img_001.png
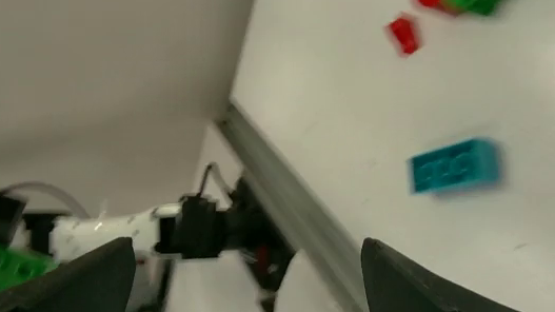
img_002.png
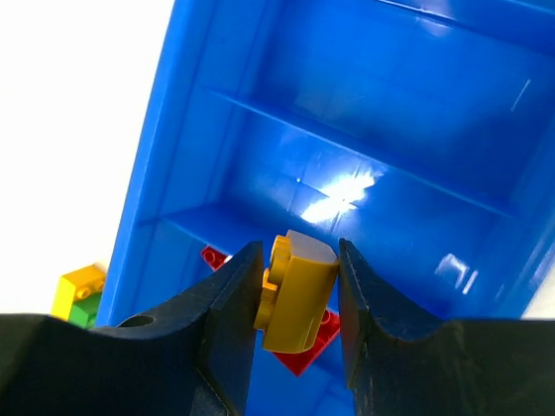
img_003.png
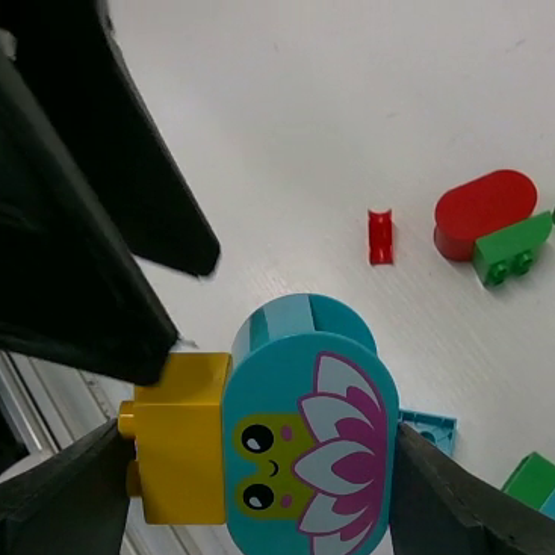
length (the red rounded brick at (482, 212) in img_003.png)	6.7 cm.
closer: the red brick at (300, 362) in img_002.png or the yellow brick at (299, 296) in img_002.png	The yellow brick.
